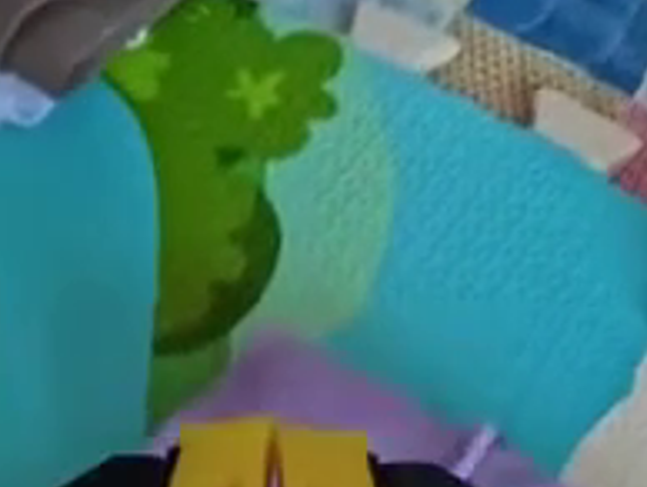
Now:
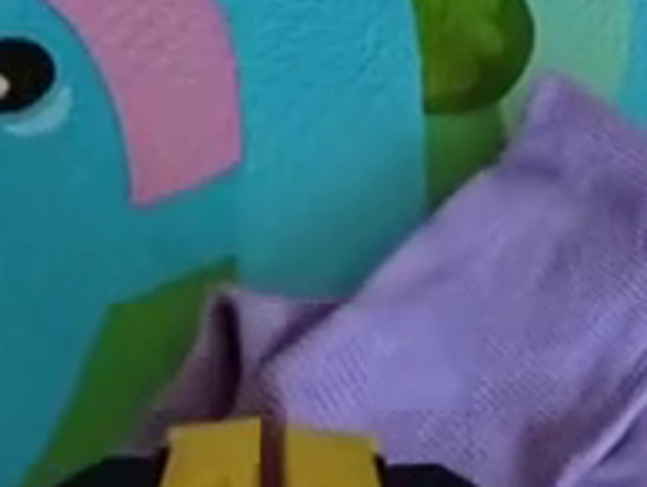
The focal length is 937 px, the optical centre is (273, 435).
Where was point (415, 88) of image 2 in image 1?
[147, 326]
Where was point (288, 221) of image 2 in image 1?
[13, 474]
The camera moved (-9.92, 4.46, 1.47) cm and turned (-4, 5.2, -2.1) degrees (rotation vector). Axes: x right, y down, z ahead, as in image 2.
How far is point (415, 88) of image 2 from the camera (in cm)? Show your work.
Same point in image 1: (147, 326)
Lens distortion: too large to triangulate
Depth by eye ≈ 24.9 cm
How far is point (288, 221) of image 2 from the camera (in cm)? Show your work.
Same point in image 1: (13, 474)
Lens distortion: small
Corrected for the turn = (13, 474) rotated by (4, -5.2, 2.1) degrees = (-81, 397)
Parallax in x = -81 - 288 = -369 px
Pixels from centre = -81 - 273 = -354 px
Depth = (focal length × move right - pixels from centre × move ahead) / parallax = (937 × (-9.92) - (-354) × 1.47) / (-369) = (-9295.04 - (-520.38)) / (-369) = -8774.66 / (-369) = 23.8 cm
